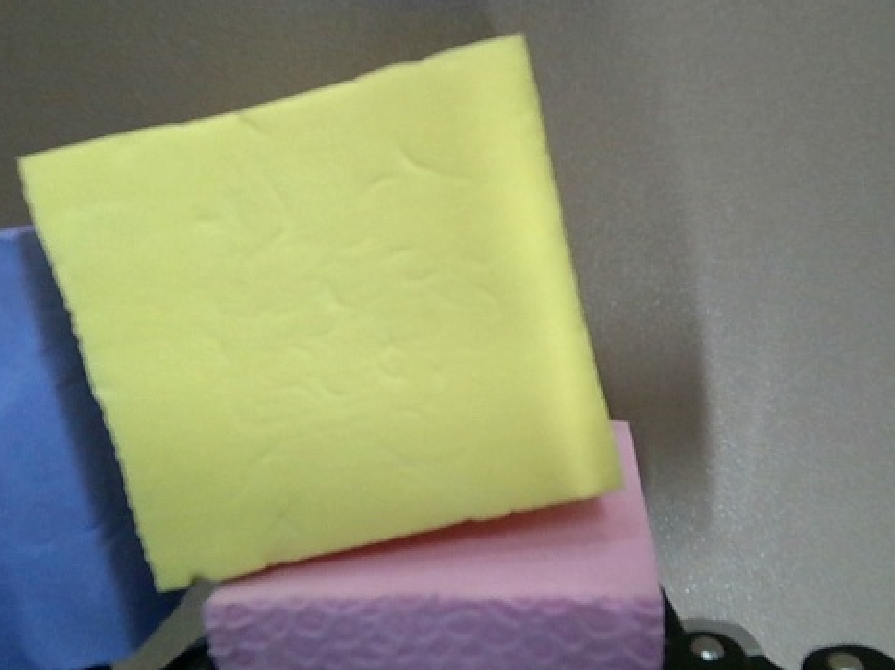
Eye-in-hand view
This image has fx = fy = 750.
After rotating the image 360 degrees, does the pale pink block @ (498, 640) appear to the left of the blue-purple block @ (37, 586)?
no

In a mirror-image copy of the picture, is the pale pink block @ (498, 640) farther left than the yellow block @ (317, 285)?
yes

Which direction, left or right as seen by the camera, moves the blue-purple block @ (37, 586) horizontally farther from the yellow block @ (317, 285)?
left

